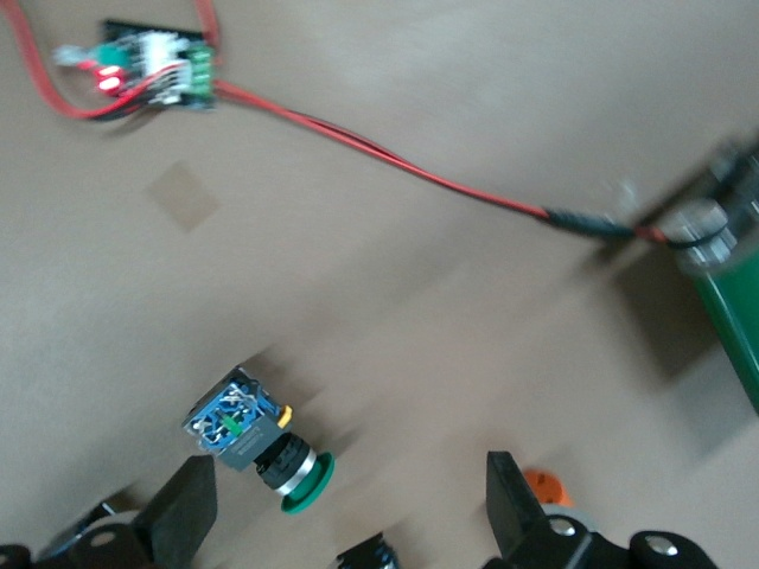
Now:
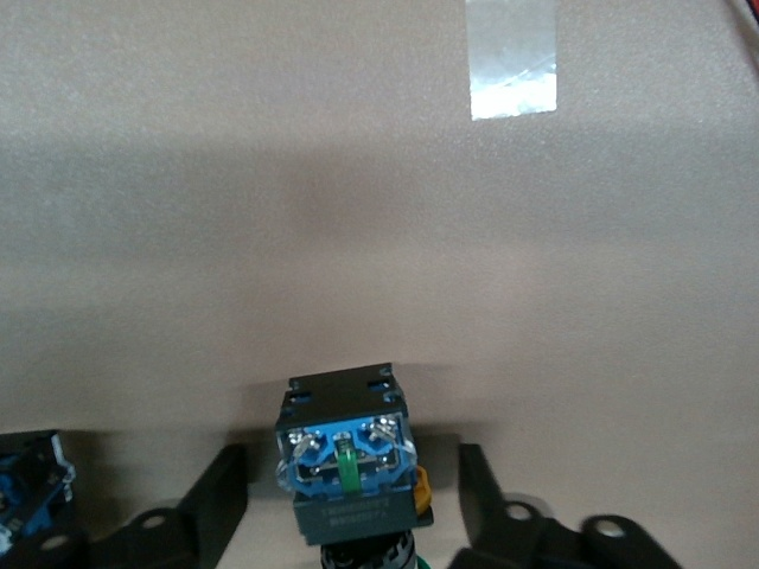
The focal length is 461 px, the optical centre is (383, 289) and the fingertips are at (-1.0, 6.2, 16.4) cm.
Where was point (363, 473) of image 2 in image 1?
[238, 421]
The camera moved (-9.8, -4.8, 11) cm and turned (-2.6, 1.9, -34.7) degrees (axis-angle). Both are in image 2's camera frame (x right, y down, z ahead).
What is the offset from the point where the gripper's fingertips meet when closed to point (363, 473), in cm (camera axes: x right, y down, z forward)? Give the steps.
In image 1: (238, 421)
Lens distortion: small
Without the rotation = (238, 421) rotated by (2.6, -1.9, 34.7) degrees = (179, 291)
Shift in x = 179 - 363 = -184 px
Pixels from centre = 179 - 383 = -204 px
Depth = (focal length · move right - pixels from centre · move ahead) / shift = (461 · (-9.8) - (-204) · 11) / (-184) = (-4517.8 - (-2244)) / (-184) = -2273.8 / (-184) = 12.4 cm
Right of the camera = (x - centre x) · depth / focal length = (363 - 383) · 12.4 / 461 = -0.5 cm
Down from the camera = (y - centre y) · depth / focal length = (473 - 289) · 12.4 / 461 = 4.9 cm
Offset = (right, down, depth) - fingertips = (-0.5, 4.9, 12.4) - (-1.0, 6.2, 16.4) = (0.5, -1.3, -4.0) cm
Would the fingertips close on that exact spot? maybe
